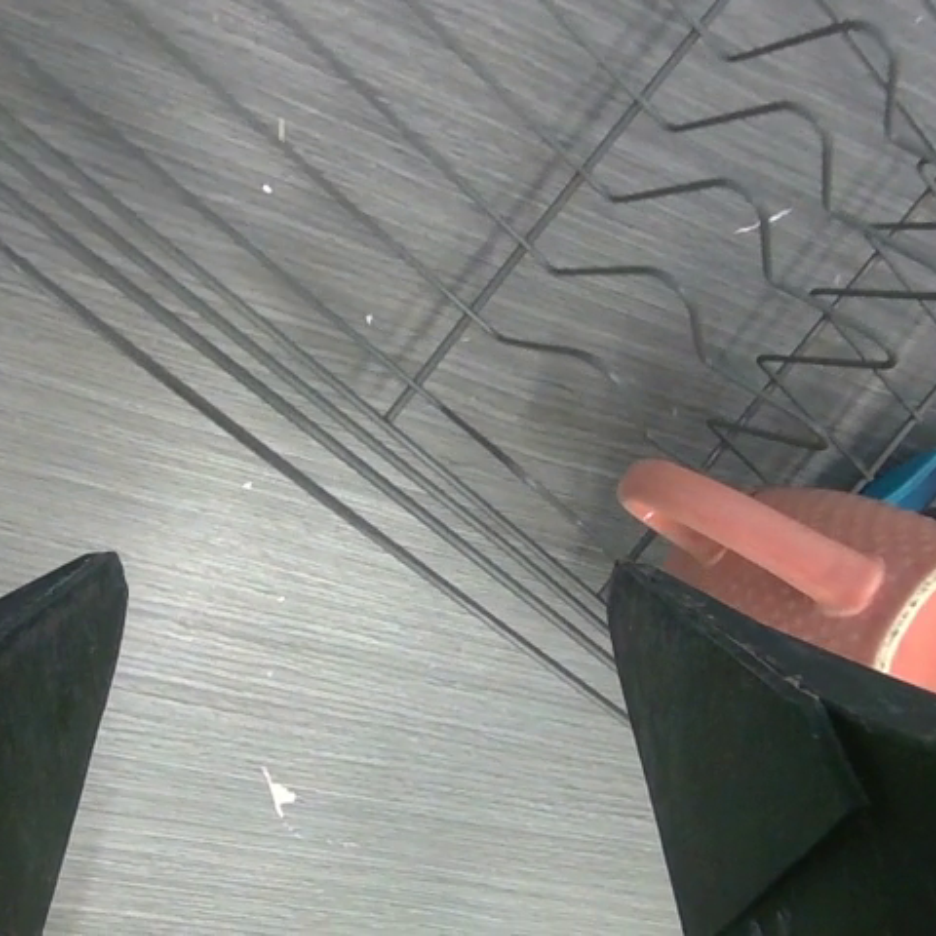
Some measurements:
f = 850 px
A puck slides from the pinkish-tan mug horizontally toward the left border of the image. Will it go over the image's central vertical line?
Yes.
Would taping a card over the left half of the image leave the pinkish-tan mug mostly uncovered?
Yes.
